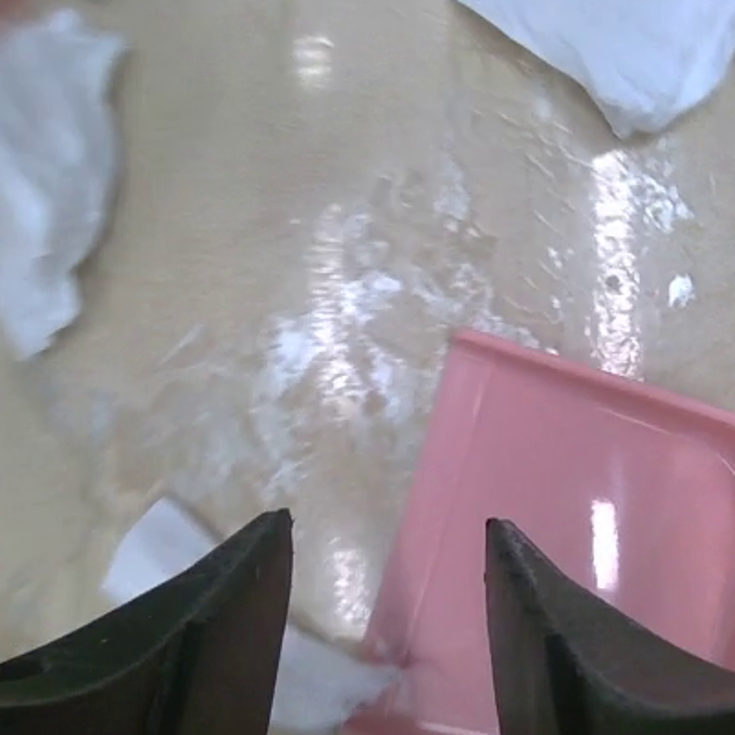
If the photo were rotated 180 degrees, would the small scrap seen at (316, 679) be to the right or left of the dustpan seen at (635, 525)?

Right

From the camera's viewpoint, should the dustpan seen at (635, 525) be moved right or left to close the sideways gap to the small scrap seen at (316, 679)?

Left

